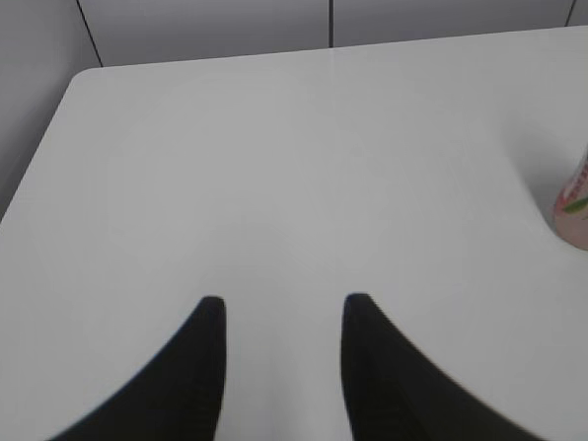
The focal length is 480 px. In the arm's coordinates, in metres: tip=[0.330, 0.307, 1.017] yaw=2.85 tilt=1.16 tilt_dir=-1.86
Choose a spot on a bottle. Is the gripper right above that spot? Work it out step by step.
Bottle: pixel (573, 215)
Spot straight below the gripper: below the picture
Gap right in the picture ≈ 0.261 m
Gap up in the picture ≈ 0.232 m
Picture right, in the arm's axes = (cos(yaw), sin(yaw)) = (cos(2.85), sin(2.85)) = (-0.958, 0.287)
Picture up, in the arm's axes = (-sin(yaw), cos(yaw)) = (-0.287, -0.958)
Move = gap right · picture right + gap up · picture up = 0.261 · (-0.958, 0.287) + 0.232 · (-0.287, -0.958) = (-0.317, -0.147) m
New position = tip + move = (0.330, 0.307) + (-0.317, -0.147) = (0.013, 0.160) m
Length of the move = √((-0.317)² + (-0.147)²) = 0.349 m
Lined up (within 0.02 m)? 0.349 ≥ 0.02, so no
